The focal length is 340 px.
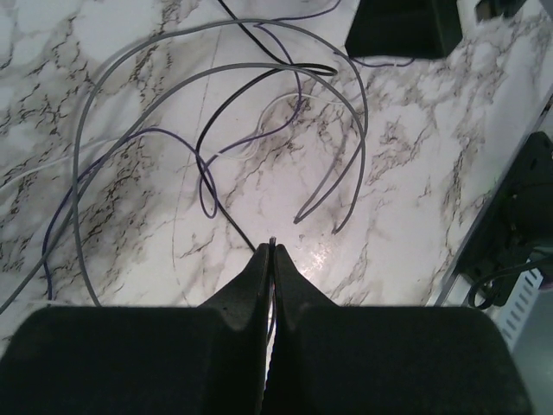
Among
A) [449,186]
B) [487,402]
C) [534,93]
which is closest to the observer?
[487,402]

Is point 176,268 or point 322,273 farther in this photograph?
point 322,273

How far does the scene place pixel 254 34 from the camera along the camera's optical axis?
0.268 metres

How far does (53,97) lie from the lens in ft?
0.709

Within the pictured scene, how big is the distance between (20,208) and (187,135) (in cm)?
11.5

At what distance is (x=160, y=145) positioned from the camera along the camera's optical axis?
23.8 cm

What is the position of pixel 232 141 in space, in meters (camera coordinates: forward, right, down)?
(0.257, -0.034, -0.051)

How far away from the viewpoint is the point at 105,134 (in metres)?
0.226

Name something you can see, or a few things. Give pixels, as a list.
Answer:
- wires (270, 132)
- black wire (238, 230)

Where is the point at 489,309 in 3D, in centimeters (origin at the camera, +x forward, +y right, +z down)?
(34.7, 22.1, 10.5)

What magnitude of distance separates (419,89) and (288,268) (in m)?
0.286

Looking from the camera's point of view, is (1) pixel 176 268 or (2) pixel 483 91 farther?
(2) pixel 483 91

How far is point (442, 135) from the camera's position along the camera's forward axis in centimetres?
33.2

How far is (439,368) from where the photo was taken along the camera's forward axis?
0.099ft

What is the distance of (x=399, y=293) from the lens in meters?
0.303

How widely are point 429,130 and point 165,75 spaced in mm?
245

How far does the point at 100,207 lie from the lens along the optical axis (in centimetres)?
22.2

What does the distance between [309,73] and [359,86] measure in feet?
0.165
